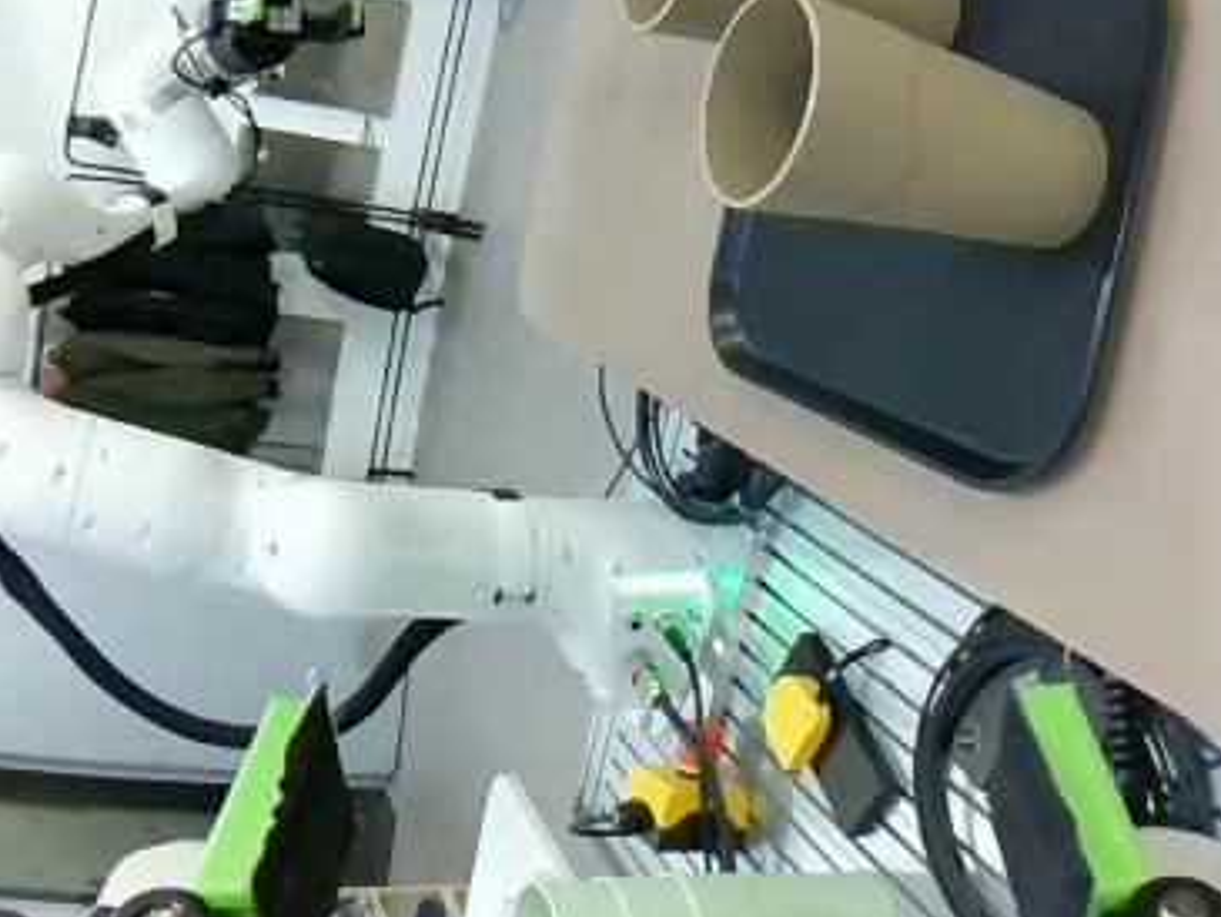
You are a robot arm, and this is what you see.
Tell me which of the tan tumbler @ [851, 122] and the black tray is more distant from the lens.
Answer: black tray
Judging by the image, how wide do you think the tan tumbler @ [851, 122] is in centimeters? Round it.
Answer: 7
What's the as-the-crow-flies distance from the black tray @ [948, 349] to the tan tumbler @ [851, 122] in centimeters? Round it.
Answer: 19
